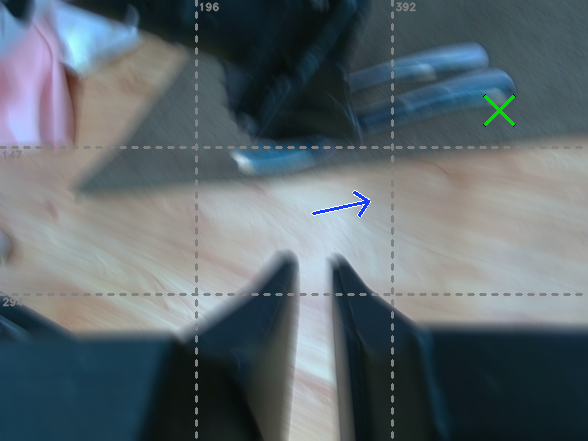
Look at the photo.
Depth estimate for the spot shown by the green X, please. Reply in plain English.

The picture puts the spot shown by the green X at a depth of 26.6 cm.

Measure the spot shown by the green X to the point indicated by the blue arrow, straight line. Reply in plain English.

The distance from the spot shown by the green X to the point indicated by the blue arrow is 11.2 cm.

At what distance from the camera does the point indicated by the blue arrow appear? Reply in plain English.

From where the picture was taken, the point indicated by the blue arrow is about 30.7 cm away.

